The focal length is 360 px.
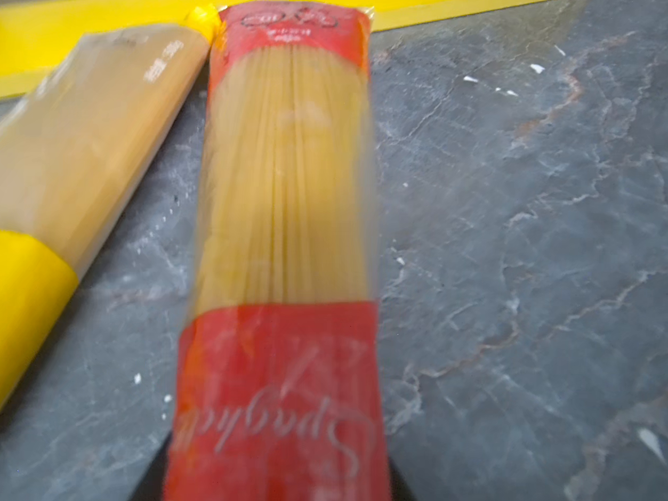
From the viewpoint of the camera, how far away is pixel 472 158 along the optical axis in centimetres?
18.6

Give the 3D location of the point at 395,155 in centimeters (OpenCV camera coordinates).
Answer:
(2.8, -4.5, 18.2)

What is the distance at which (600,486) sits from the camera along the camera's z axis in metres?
0.11

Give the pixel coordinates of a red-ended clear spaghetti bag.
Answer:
(284, 191)

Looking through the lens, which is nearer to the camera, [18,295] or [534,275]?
[18,295]

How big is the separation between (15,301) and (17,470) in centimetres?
4.4

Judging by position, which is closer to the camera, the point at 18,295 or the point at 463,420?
the point at 18,295

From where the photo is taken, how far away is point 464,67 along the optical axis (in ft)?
0.79

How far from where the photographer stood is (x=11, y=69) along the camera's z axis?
17.5 centimetres

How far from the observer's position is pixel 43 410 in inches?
3.81

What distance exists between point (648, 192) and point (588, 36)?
0.16 meters

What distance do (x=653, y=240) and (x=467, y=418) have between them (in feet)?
0.37

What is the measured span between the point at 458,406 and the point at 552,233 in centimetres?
8.5

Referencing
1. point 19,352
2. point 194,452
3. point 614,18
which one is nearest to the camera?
point 194,452

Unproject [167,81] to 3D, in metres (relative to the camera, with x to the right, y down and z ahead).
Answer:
(-0.078, -0.073, 0.152)

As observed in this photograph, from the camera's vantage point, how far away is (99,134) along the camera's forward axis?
0.12m

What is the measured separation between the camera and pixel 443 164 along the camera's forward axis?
18.2 centimetres

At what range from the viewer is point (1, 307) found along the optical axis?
0.08m
